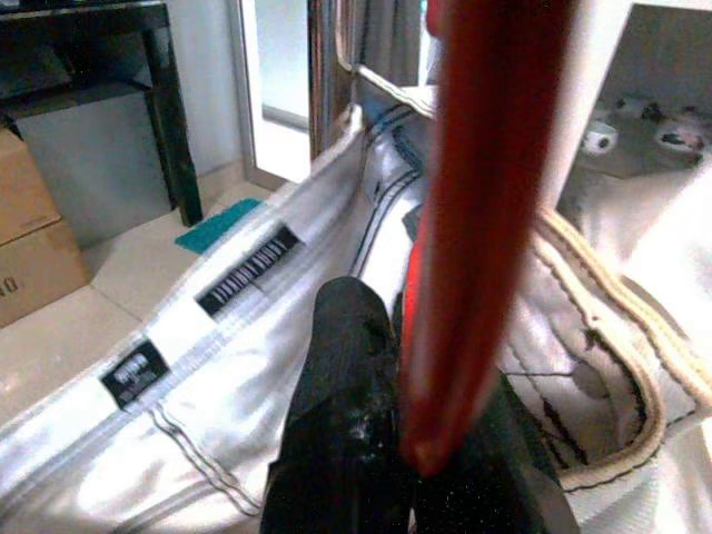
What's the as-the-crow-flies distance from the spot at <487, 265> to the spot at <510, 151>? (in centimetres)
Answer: 1.8 cm
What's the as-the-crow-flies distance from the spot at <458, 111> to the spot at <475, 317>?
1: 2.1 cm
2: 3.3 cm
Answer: 2
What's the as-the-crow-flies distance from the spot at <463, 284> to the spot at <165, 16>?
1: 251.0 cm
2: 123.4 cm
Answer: 2
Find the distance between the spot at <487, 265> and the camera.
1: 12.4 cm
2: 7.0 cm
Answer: 2
